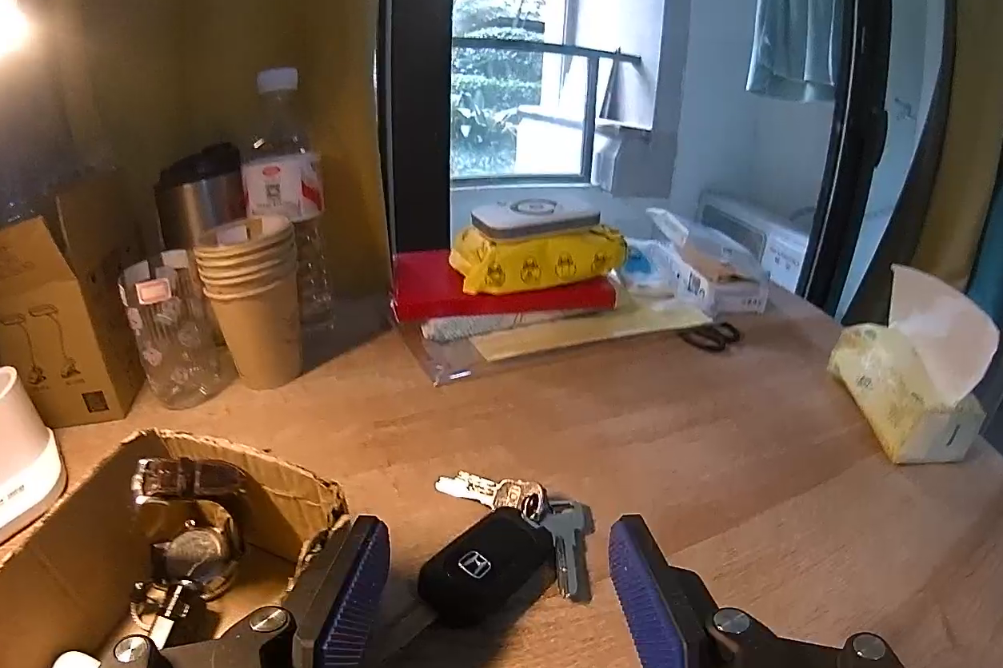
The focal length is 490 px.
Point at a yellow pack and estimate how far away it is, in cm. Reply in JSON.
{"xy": [494, 267], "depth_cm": 36.0}
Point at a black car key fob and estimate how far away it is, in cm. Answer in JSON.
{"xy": [481, 570], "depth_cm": 20.2}
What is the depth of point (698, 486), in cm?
26.2
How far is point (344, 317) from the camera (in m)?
0.424
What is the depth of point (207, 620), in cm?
17.8
